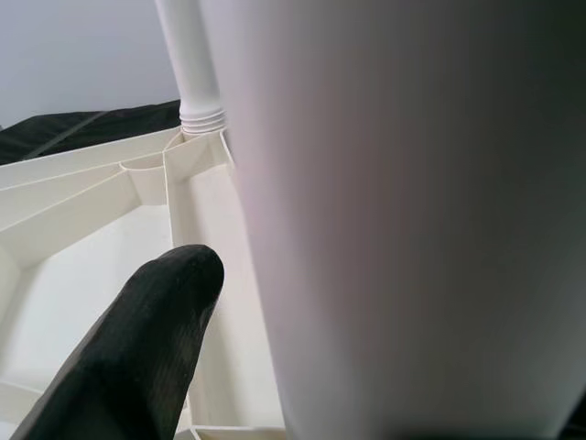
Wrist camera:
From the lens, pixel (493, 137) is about 7 cm away.
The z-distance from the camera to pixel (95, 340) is 6 cm.
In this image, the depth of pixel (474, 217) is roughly 7 cm.
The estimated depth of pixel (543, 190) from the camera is 7 cm.
